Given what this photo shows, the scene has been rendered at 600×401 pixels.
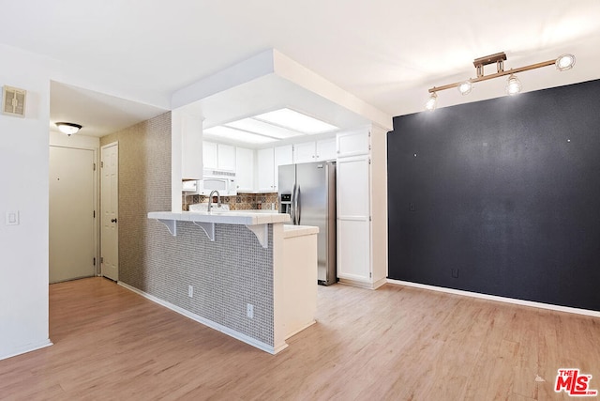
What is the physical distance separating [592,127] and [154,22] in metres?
4.16

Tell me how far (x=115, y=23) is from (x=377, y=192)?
338 cm

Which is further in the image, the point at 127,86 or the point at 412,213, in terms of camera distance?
the point at 412,213

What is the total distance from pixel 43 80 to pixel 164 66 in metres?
0.98

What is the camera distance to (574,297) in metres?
3.19

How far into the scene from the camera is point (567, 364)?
2209 mm

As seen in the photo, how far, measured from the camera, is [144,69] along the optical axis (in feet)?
9.37

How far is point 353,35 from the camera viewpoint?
2.28 meters

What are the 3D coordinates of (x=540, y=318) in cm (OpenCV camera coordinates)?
(241, 119, 304)

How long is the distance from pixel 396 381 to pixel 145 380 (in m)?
1.68

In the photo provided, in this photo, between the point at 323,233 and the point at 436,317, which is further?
the point at 323,233

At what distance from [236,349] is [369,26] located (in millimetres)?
2669

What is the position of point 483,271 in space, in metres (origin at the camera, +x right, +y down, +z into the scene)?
(2.23, 0.87, 3.69)

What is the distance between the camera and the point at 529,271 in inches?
134

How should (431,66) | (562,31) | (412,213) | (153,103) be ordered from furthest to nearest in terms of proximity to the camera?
(412,213), (153,103), (431,66), (562,31)

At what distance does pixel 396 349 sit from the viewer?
244 centimetres

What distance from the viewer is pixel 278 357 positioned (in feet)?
7.63

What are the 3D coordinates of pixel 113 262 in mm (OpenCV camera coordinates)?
(-2828, 940, 4605)

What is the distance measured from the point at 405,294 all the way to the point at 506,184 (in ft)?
5.86

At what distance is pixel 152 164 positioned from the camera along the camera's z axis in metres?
3.80

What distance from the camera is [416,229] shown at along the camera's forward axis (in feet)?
13.8

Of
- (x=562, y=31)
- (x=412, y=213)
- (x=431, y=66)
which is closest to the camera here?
(x=562, y=31)

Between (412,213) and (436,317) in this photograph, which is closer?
(436,317)
